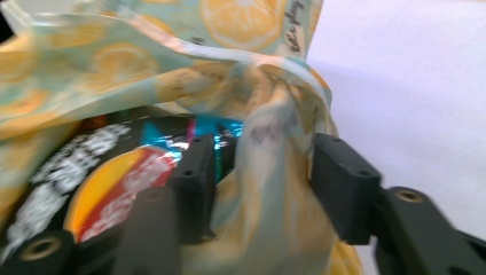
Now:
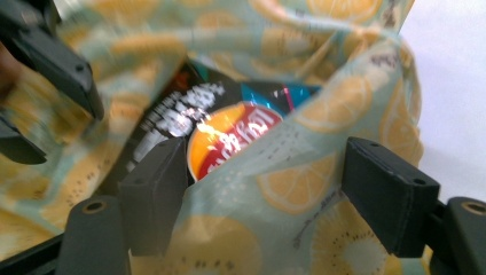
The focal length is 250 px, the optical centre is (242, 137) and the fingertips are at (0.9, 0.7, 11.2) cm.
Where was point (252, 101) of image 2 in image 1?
[152, 144]
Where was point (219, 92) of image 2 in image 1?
[123, 132]
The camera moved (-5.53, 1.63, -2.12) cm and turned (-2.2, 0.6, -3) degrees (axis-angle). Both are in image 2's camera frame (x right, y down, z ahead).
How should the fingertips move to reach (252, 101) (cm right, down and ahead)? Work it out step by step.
Same point in image 1: (152, 144)
Lens distortion: small
Without the rotation = (152, 144) rotated by (2.2, -0.6, 3) degrees = (149, 130)
Disparity in x = 149 - 252 = -103 px
Pixels from centre = 149 - 242 = -93 px
Depth = (focal length · move right - pixels from centre · move ahead) / disparity = (250 · (-5.53) - (-93) · (-2.12)) / (-103) = (-1382.5 - 197.16) / (-103) = -1579.66 / (-103) = 15.3 cm
Right of the camera = (x - centre x) · depth / focal length = (252 - 242) · 15.3 / 250 = 0.6 cm
Down from the camera = (y - centre y) · depth / focal length = (101 - 137) · 15.3 / 250 = -2.2 cm
From the fingertips = (right, down, depth) - fingertips = (0.6, -2.2, 15.3) - (0.9, 0.7, 11.2) = (-0.3, -2.9, 4.1) cm
Is that point where the fingertips would close? no
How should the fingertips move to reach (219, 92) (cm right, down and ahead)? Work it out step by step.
Same point in image 1: (123, 132)
Lens distortion: small
Without the rotation = (123, 132) rotated by (2.2, -0.6, 3) degrees = (120, 116)
Disparity in x = 120 - 219 = -99 px
Pixels from centre = 120 - 242 = -122 px
Depth = (focal length · move right - pixels from centre · move ahead) / disparity = (250 · (-5.53) - (-122) · (-2.12)) / (-99) = (-1382.5 - 258.64) / (-99) = -1641.14 / (-99) = 16.6 cm
Right of the camera = (x - centre x) · depth / focal length = (219 - 242) · 16.6 / 250 = -1.5 cm
Down from the camera = (y - centre y) · depth / focal length = (92 - 137) · 16.6 / 250 = -3.0 cm
From the fingertips = (right, down, depth) - fingertips = (-1.5, -3.0, 16.6) - (0.9, 0.7, 11.2) = (-2.4, -3.7, 5.4) cm
Is that point where the fingertips would close? no
